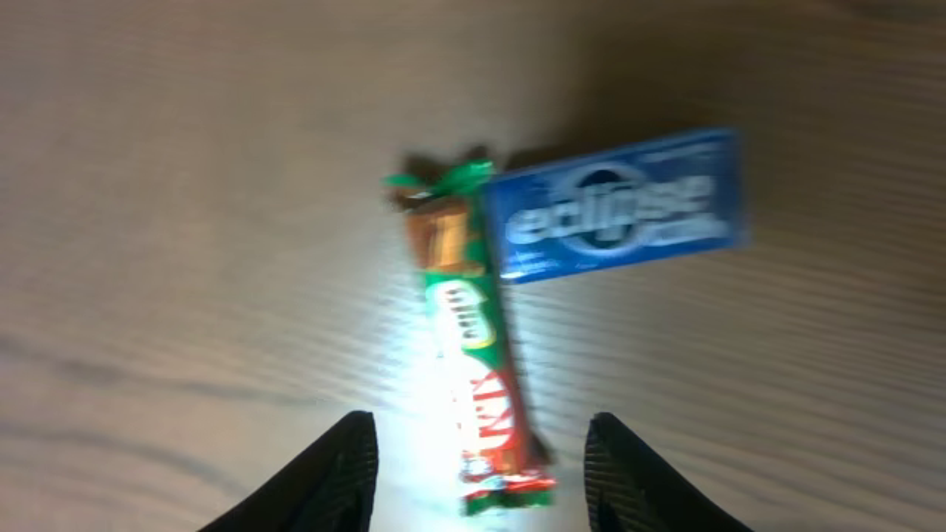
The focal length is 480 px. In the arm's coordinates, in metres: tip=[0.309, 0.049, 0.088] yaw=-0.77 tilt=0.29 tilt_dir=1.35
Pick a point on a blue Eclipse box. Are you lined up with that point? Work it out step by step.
Blue Eclipse box: pixel (636, 204)
Spot straight below the gripper: (510, 304)
Error right in the picture ≈ 0.040 m
Error up in the picture ≈ 0.040 m
Picture right, in the arm's axes = (cos(yaw), sin(yaw)) = (cos(-0.77), sin(-0.77)) = (0.718, -0.696)
Picture up, in the arm's axes = (-sin(yaw), cos(yaw)) = (0.696, 0.718)
Move = error right × picture right + error up × picture up = 0.040 × (0.718, -0.696) + 0.040 × (0.696, 0.718) = (0.057, 0.001) m
Goal = tip + move = (0.309, 0.049) + (0.057, 0.001) = (0.366, 0.050) m
Length of the move = √(0.057² + 0.001²) = 0.057 m
Lined up (within 0.02 m)? 0.057 ≥ 0.02, so no
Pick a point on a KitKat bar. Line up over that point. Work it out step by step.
KitKat bar: pixel (507, 481)
Spot straight below the gripper: (510, 304)
Error right in the picture ≈ 0.000 m
Error up in the picture ≈ -0.072 m
Picture right, in the arm's axes = (cos(yaw), sin(yaw)) = (cos(-0.77), sin(-0.77)) = (0.718, -0.696)
Picture up, in the arm's axes = (-sin(yaw), cos(yaw)) = (0.696, 0.718)
Move = error right × picture right + error up × picture up = 0.000 × (0.718, -0.696) + (-0.072) × (0.696, 0.718) = (-0.050, -0.052) m
Goal = tip + move = (0.309, 0.049) + (-0.050, -0.052) = (0.259, -0.003) m
Length of the move = √((-0.050)² + (-0.052)²) = 0.072 m
Lined up already (within 0.02 m)? 0.072 ≥ 0.02, so no
